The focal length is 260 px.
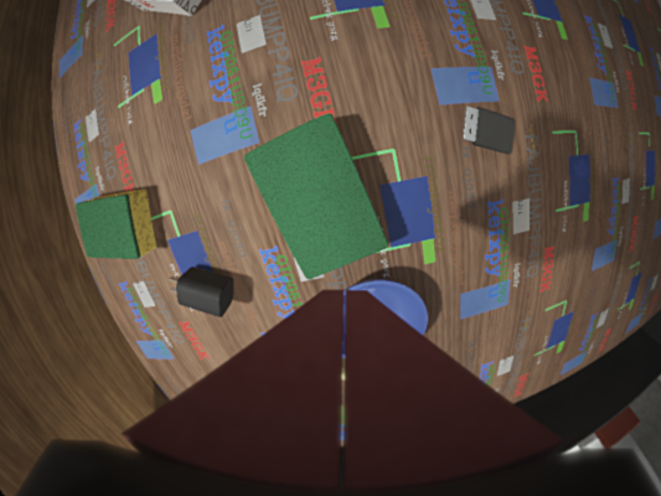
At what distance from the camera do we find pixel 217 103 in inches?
7.58

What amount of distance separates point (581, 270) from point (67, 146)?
69.5 cm

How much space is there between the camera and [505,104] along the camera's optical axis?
178 millimetres

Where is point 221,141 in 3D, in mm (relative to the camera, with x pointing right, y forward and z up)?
(-97, 205, 92)

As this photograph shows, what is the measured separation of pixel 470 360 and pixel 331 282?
0.211 m

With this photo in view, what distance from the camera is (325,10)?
0.159 meters

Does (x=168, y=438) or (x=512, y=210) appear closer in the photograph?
(x=168, y=438)

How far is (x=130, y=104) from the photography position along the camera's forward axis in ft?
0.624

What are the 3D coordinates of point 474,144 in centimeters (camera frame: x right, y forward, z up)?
(12.3, 19.0, 8.9)

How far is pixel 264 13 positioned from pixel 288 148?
0.139 meters

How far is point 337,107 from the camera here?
0.630ft

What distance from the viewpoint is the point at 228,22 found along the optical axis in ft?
0.537

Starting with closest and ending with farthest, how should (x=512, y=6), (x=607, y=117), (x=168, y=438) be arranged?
(x=168, y=438)
(x=512, y=6)
(x=607, y=117)

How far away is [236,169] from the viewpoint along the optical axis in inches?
8.40

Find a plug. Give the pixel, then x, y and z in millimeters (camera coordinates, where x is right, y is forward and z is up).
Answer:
[487, 129], at (134, 181, 102)

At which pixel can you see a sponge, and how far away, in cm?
(316,196), 18.8 cm

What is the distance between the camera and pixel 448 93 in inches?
7.12

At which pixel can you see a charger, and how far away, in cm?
(204,290), 21.6 cm

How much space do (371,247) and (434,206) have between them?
72mm

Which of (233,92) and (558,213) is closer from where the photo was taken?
(233,92)
